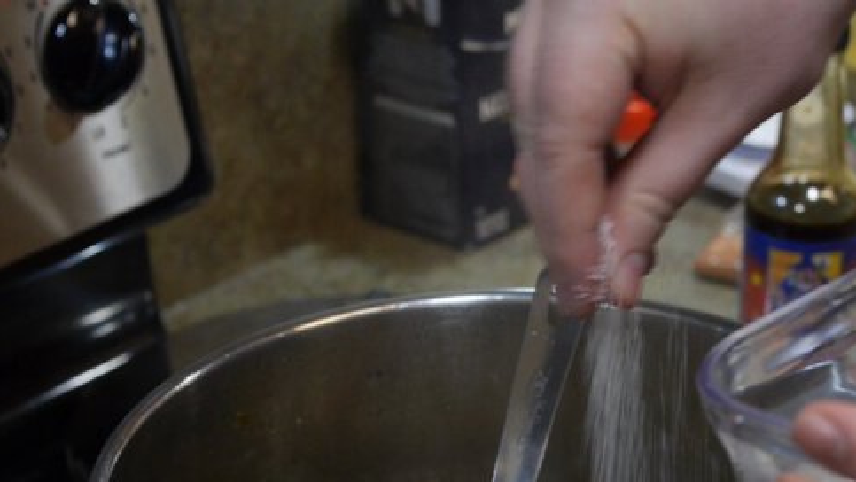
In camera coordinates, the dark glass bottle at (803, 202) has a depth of 111.2 centimeters.
